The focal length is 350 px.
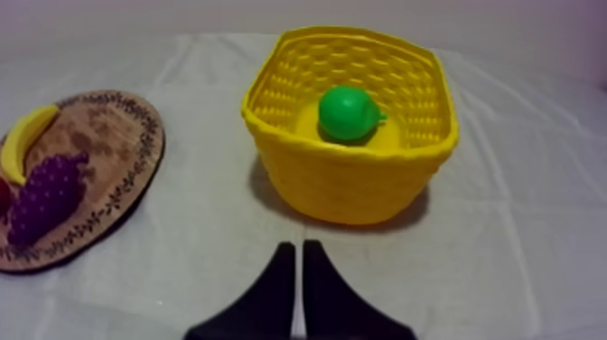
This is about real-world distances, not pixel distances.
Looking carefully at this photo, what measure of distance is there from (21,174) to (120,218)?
0.567 feet

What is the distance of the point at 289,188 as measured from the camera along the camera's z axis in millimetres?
301

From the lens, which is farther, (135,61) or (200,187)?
(135,61)

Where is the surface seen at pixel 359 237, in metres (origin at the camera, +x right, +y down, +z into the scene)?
(0.042, 0.060, 0.319)

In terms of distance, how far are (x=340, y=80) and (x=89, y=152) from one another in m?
0.33

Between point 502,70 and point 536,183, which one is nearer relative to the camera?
point 536,183

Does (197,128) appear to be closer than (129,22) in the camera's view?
Yes

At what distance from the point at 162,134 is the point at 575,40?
811 millimetres

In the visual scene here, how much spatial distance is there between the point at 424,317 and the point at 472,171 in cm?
20.1

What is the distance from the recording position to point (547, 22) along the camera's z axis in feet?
1.83

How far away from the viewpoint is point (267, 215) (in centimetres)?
33.0

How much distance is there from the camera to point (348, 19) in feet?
1.96

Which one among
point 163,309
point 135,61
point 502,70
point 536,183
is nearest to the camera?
point 163,309

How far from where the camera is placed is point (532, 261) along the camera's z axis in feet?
1.00

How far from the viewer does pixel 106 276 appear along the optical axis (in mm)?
266

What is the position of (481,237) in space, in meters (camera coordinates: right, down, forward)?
(0.171, 0.067, 0.324)

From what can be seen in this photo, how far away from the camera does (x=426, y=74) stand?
38.5 cm

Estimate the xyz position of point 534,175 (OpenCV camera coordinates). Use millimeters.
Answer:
(287, 5, 393)

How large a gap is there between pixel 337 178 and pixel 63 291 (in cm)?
26.7

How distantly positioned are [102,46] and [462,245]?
70.3 centimetres

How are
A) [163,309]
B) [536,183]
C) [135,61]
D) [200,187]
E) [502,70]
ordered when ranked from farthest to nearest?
[502,70] > [135,61] > [536,183] > [200,187] > [163,309]

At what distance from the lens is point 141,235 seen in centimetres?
30.0

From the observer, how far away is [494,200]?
361 millimetres
